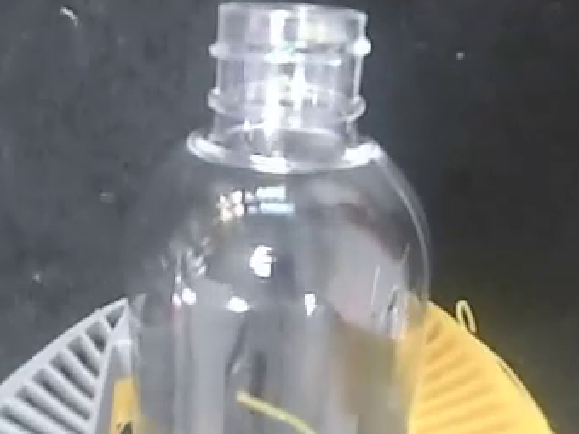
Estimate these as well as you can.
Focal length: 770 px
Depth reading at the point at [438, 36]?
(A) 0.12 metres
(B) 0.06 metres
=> (A)
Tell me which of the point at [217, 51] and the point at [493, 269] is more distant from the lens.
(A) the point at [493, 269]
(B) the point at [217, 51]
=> (A)
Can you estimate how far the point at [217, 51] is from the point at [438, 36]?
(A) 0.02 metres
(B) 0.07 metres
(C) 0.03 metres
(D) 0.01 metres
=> (C)
